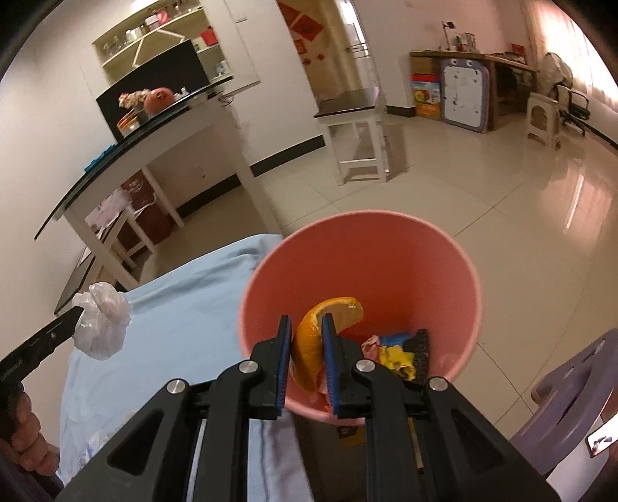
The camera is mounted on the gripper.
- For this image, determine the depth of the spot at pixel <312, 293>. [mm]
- 300mm
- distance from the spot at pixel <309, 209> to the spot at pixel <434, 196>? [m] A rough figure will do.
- 0.67m
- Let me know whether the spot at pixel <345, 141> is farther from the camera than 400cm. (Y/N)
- N
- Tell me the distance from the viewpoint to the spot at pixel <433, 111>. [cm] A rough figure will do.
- 174cm
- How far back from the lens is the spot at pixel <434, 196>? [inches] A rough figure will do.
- 41in
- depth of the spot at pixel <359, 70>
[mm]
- 2281mm
